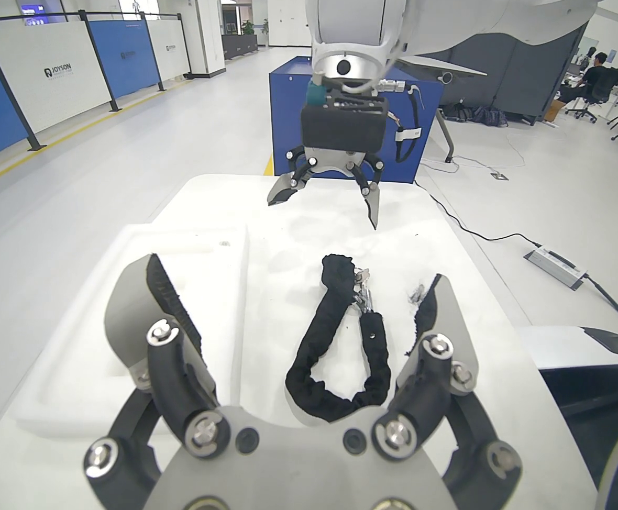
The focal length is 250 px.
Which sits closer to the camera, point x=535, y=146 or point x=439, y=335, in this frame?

point x=439, y=335

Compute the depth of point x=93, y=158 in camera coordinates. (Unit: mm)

2188

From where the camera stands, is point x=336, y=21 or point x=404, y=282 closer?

point x=336, y=21

